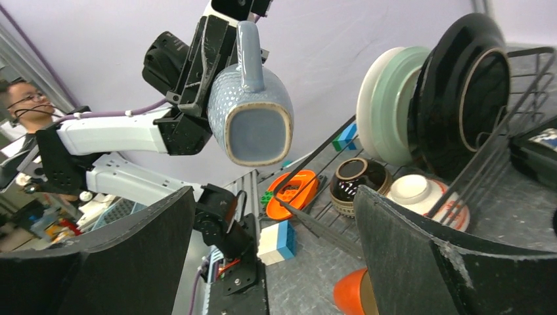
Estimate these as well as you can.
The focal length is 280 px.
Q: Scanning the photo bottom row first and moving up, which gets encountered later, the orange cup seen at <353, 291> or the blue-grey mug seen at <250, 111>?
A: The blue-grey mug
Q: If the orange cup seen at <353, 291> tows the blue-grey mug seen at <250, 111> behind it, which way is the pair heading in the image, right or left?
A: Right
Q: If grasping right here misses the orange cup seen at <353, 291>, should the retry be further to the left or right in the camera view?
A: Right
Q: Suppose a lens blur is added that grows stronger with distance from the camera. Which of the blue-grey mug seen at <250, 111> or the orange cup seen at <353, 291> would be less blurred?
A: The blue-grey mug
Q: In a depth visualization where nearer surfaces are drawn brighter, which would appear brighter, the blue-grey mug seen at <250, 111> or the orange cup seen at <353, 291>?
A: The blue-grey mug
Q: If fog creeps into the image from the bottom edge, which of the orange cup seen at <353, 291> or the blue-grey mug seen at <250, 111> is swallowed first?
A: The orange cup
